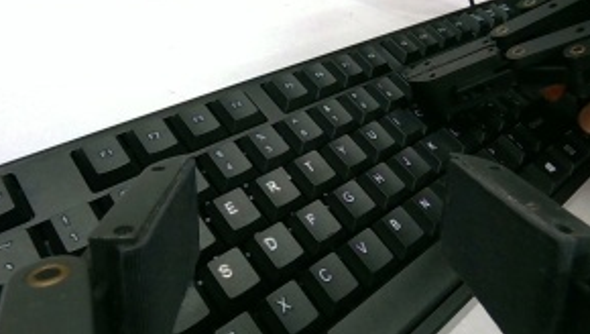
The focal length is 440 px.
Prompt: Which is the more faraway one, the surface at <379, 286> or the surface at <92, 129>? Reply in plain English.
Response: From the camera's viewpoint, the farther of the surface at <379, 286> and the surface at <92, 129> is the surface at <92, 129>.

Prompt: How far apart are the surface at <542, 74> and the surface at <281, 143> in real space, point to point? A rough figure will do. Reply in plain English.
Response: distance from the surface at <542, 74> to the surface at <281, 143> is roughly 12 centimetres

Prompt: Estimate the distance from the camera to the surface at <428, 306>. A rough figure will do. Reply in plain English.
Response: Along the camera's viewing axis, the surface at <428, 306> is 16 centimetres out.

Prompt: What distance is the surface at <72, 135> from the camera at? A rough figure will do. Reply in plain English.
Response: The distance between the lens and the surface at <72, 135> is 18 centimetres.

